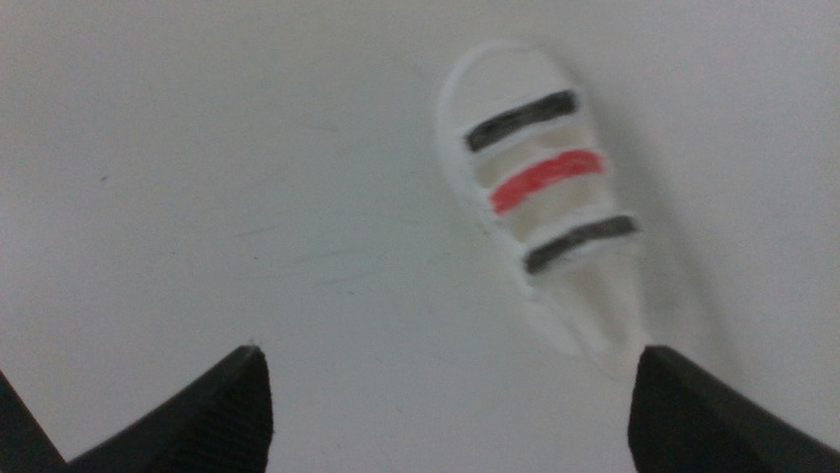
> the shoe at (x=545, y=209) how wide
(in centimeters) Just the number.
4.5
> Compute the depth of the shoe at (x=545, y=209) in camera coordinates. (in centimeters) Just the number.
19.7
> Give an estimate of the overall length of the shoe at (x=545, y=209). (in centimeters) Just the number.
12.6
